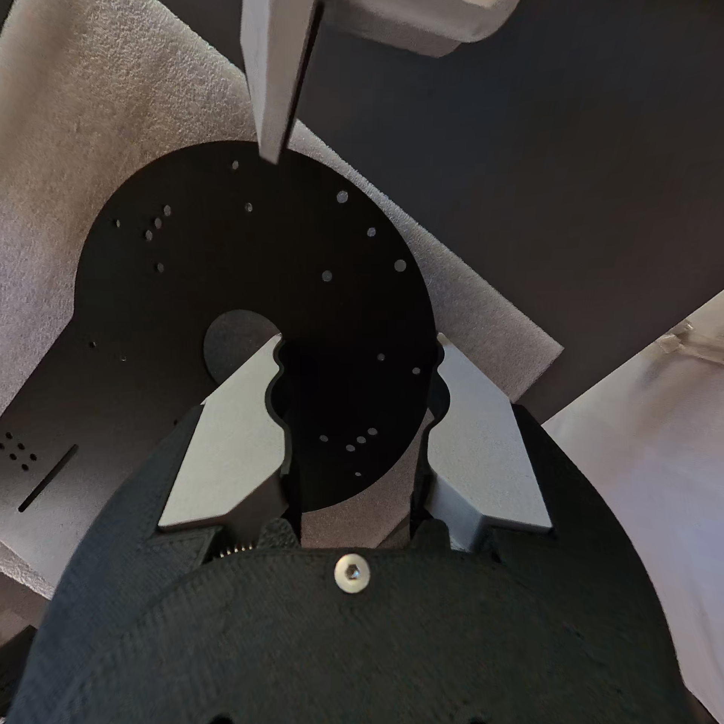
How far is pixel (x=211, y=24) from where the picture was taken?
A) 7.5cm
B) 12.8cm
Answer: B)
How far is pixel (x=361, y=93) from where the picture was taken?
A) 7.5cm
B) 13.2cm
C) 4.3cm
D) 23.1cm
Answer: B)
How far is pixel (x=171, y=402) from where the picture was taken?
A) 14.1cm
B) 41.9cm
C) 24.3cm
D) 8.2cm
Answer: A)
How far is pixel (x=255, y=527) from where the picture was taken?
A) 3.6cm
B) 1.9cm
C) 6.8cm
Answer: C)
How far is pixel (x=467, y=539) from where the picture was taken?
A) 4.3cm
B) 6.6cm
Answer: B)
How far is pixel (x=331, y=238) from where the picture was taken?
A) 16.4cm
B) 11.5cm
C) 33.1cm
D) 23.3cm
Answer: B)
